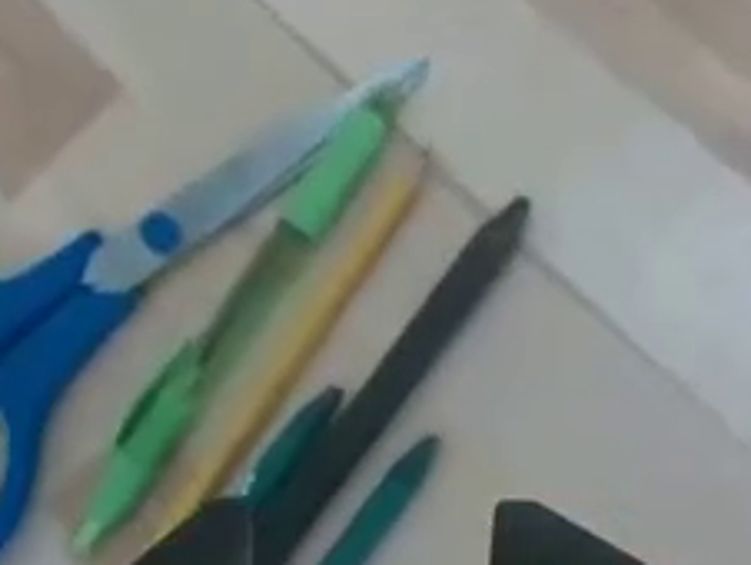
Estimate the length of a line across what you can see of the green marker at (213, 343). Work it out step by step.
Real span ≈ 13.7 cm
Edge pixels: (74, 544), (381, 101)
Apparent span = √((381 - 74)² + (544 - 101)²) = 539 px
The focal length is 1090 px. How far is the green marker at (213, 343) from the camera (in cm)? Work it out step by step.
Depth = focal length × real span / apparent span = 1090 × 13.7 / 539 = 27.7 cm
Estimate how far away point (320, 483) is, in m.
0.26
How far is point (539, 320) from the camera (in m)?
0.25
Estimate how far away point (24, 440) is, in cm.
28.0
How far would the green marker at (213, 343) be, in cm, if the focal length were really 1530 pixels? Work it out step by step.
Depth = focal length × real span / apparent span = 1530 × 13.7 / 539 = 38.9 cm
